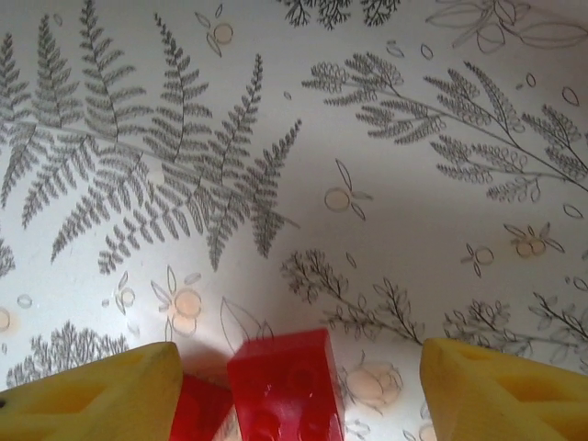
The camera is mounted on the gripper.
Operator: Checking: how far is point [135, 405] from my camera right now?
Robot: The range from the camera to point [135, 405] is 69 millimetres.
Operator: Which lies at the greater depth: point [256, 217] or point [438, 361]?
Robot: Of the pair point [256, 217] and point [438, 361], the one farther out is point [256, 217].
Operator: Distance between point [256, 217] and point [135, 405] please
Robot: The distance from point [256, 217] to point [135, 405] is 73 millimetres.
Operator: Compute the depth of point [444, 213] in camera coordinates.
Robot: From where the picture was taken, point [444, 213] is about 120 millimetres away.
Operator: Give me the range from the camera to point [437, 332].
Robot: The depth at point [437, 332] is 121 millimetres.
